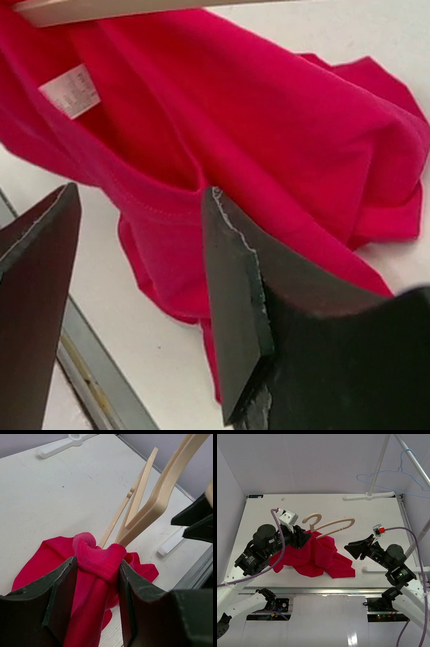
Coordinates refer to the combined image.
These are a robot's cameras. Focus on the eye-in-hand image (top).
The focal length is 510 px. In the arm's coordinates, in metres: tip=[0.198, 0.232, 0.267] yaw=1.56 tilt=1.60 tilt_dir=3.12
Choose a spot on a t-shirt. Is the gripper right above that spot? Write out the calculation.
T-shirt: pixel (264, 109)
Going straight down, the gripper lands at: (352, 399)
Error right in the picture ≈ 0.017 m (measured in the arm's xy plane; from this camera angle, the point appears left of the landing spot)
Error up in the picture ≈ 0.112 m
Picture right, in the arm's axes = (cos(yaw), sin(yaw)) = (cos(1.56), sin(1.56)) = (0.011, 1.000)
Picture up, in the arm's axes = (-sin(yaw), cos(yaw)) = (-1.000, 0.011)
Move = error right × picture right + error up × picture up = 0.017 × (0.011, 1.000) + 0.112 × (-1.000, 0.011) = (-0.112, 0.018) m
Target = tip + move = (0.198, 0.232) + (-0.112, 0.018) = (0.086, 0.250) m
Distance to move = √((-0.112)² + 0.018²) = 0.113 m
Lined up (within 0.02 m)? 0.113 ≥ 0.02, so no
